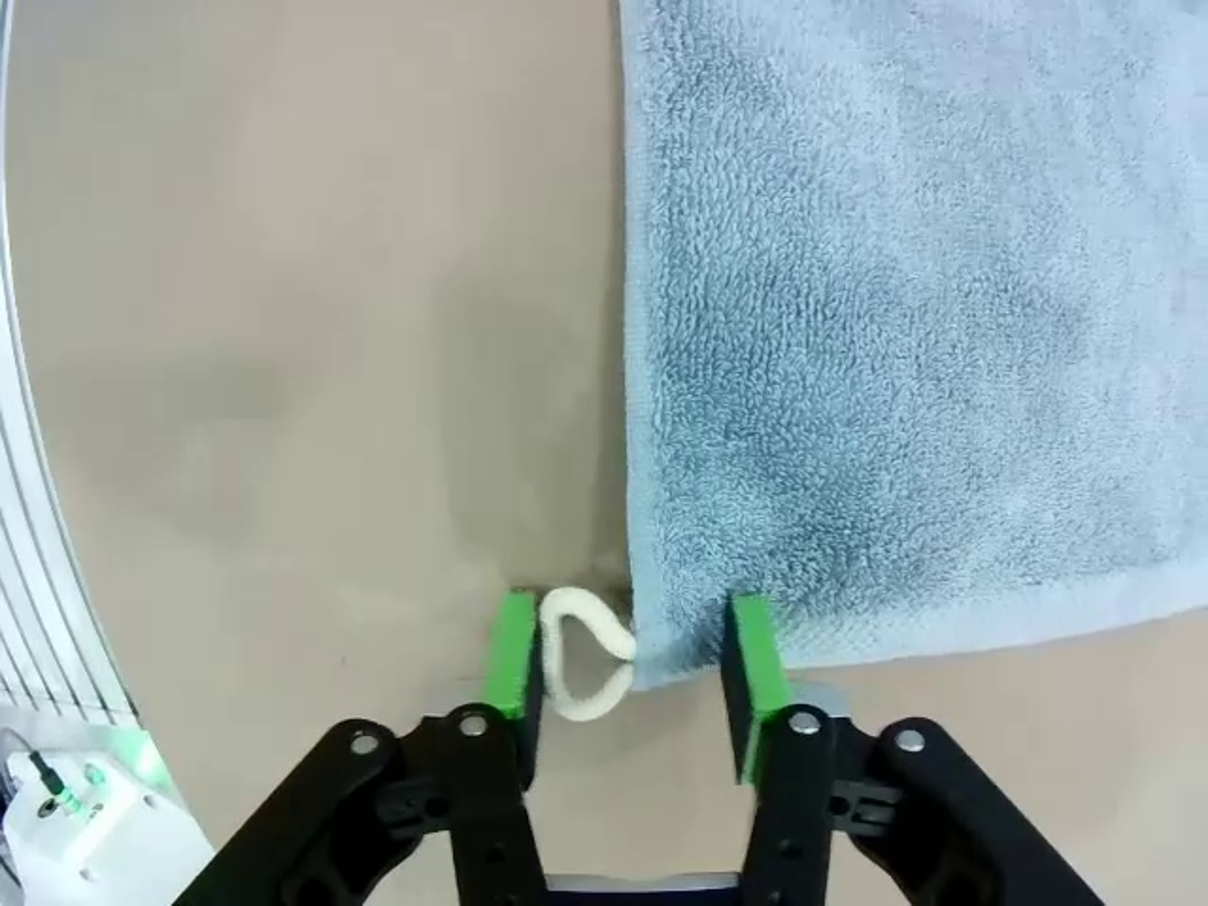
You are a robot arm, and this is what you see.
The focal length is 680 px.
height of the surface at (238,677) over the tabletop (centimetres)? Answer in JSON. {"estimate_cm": 0.0}
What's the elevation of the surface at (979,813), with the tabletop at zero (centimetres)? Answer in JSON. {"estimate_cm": 7.7}
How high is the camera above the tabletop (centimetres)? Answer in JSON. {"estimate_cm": 13.2}
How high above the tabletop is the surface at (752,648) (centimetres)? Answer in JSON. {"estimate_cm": 2.8}
